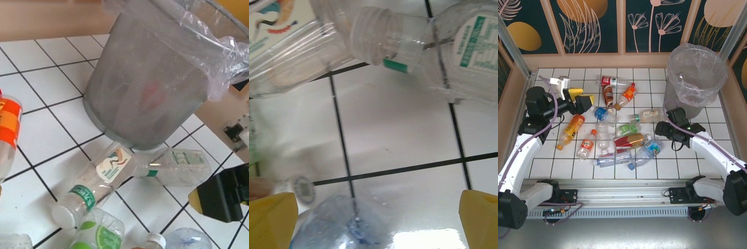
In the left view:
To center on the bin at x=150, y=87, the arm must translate right.
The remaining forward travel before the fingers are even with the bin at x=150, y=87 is 0.393 metres.
